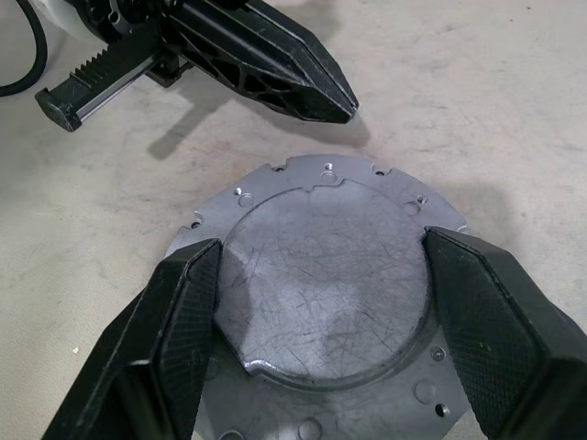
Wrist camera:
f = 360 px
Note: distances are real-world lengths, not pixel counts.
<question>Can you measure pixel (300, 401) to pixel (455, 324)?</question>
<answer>4.0 cm</answer>
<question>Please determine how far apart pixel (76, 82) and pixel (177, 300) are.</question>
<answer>8.9 cm</answer>
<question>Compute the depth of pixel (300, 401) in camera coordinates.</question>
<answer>8.1 cm</answer>
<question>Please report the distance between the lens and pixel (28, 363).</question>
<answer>11.3 cm</answer>
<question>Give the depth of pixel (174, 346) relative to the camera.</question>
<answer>6.5 cm</answer>
